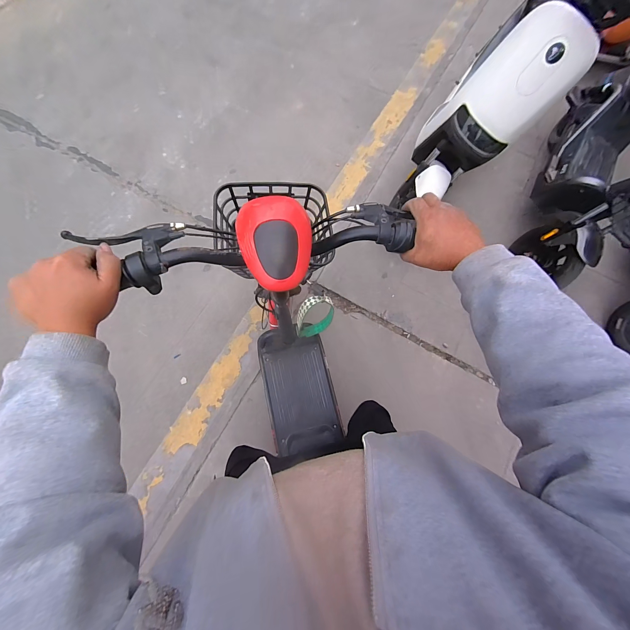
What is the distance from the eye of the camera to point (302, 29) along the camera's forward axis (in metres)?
1.813

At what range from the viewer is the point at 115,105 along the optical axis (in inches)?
68.99

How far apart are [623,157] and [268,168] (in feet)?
7.409

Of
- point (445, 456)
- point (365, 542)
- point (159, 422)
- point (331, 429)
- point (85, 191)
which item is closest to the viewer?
point (365, 542)

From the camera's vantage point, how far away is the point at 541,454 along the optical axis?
0.821 ft

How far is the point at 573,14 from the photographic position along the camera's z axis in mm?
806

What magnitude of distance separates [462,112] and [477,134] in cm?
10.1

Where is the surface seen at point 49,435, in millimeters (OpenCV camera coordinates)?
(-244, 110, 257)

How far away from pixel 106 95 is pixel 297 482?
2537mm

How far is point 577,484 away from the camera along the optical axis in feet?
0.697

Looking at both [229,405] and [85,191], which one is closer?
[229,405]

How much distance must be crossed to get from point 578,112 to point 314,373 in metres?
1.985

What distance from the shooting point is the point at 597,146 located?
1.385 meters

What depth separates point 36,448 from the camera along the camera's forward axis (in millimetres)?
249

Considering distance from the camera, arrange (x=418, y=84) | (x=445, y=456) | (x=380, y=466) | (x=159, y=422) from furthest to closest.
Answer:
(x=418, y=84), (x=159, y=422), (x=445, y=456), (x=380, y=466)

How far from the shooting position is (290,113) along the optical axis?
176.4 cm

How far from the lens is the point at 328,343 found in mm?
1418

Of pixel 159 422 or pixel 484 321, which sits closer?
pixel 484 321

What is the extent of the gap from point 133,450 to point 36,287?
1136 mm

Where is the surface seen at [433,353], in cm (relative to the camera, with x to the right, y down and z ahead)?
(59.0, 19.0, 139.0)

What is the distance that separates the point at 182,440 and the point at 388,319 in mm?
1099

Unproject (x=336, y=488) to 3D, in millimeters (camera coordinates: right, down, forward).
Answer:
(22, 175, 281)

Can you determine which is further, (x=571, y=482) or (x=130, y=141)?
(x=130, y=141)
